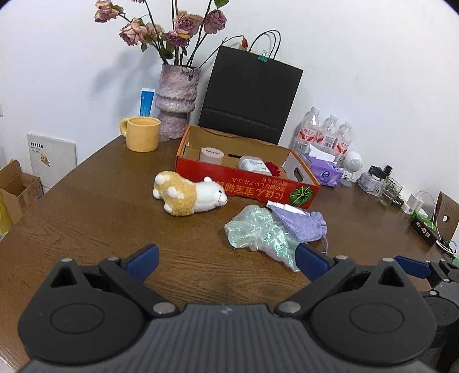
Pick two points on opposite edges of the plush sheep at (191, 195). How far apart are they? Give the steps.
Actual size ≈ 13.9 cm
Edges: (153, 190), (226, 201)
Size in the image = √((226 - 153)² + (201 - 190)²) = 74 px
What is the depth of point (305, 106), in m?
0.69
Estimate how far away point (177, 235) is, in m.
0.33
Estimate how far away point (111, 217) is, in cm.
32.4
